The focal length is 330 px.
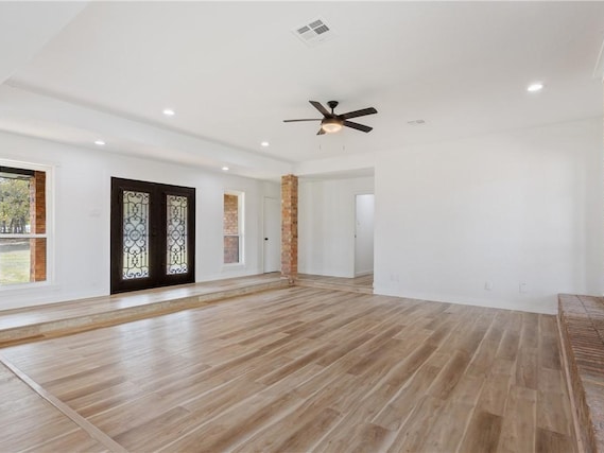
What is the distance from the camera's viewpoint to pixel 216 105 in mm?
4308

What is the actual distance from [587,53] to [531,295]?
355cm

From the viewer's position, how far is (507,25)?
2.65 metres

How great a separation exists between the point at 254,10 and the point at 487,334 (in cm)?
426

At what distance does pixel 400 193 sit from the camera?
6.51 m

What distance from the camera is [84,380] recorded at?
2.77m

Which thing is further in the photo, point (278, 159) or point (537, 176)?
point (278, 159)

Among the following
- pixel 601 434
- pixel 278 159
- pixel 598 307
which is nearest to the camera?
pixel 601 434

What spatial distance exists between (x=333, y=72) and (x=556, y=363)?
3571mm

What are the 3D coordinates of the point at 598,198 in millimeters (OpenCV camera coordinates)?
(4207, -393, 4816)

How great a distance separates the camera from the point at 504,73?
3448mm

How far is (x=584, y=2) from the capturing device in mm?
2382

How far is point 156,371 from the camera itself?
9.76ft

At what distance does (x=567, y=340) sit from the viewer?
3.01 meters

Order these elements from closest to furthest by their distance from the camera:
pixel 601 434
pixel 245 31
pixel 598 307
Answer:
pixel 601 434, pixel 245 31, pixel 598 307

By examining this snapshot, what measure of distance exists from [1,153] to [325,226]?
6.39 metres

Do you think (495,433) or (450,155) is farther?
(450,155)

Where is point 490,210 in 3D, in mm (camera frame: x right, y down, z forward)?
(3127, -265, 5585)

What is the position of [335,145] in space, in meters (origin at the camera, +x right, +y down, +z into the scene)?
(0.64, -1.53, 6.37)

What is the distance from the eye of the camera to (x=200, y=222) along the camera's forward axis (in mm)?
7432

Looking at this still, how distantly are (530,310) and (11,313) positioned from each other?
7.54m

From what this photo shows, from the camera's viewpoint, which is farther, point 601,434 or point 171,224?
point 171,224

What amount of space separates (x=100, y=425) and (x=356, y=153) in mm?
6093
